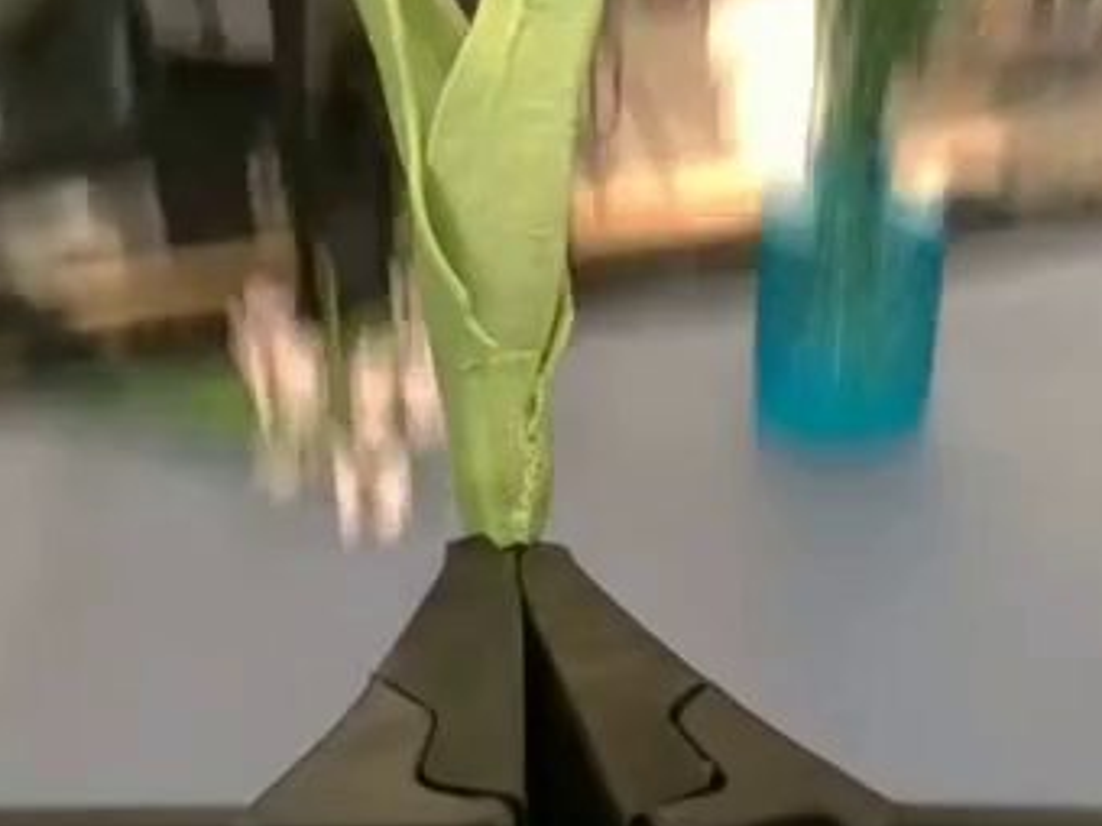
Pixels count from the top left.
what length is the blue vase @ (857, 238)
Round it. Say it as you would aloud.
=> ten centimetres
